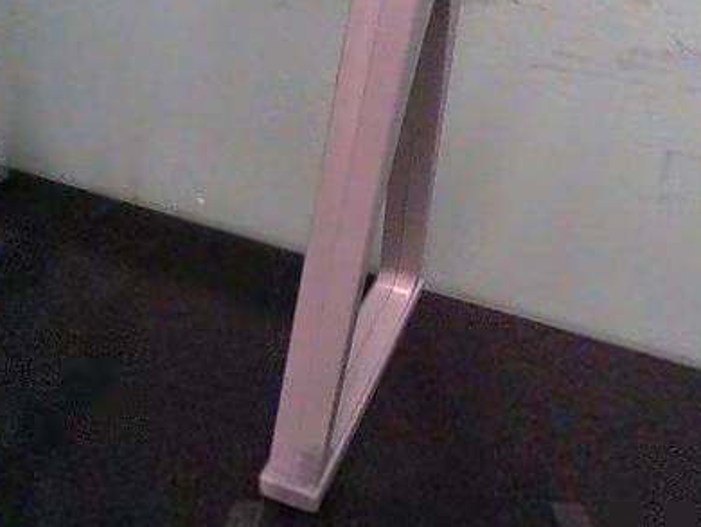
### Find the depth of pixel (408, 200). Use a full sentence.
Seen from the camera, pixel (408, 200) lies at a depth of 348 mm.

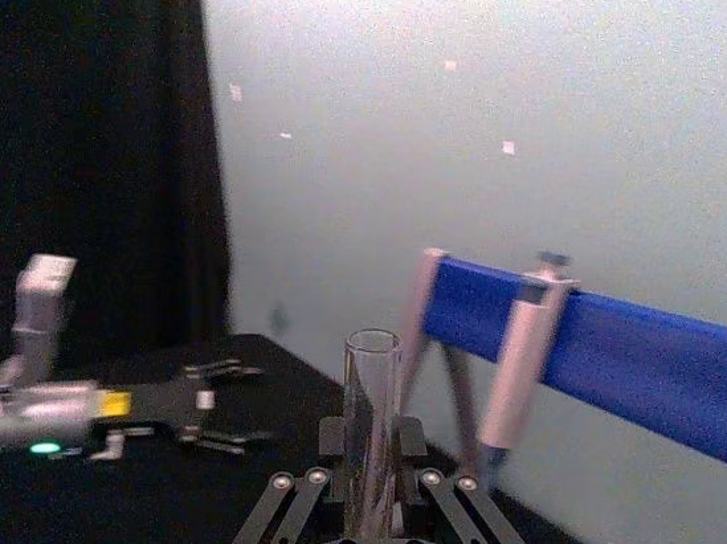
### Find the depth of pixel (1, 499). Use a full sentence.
Seen from the camera, pixel (1, 499) lies at a depth of 520 mm.

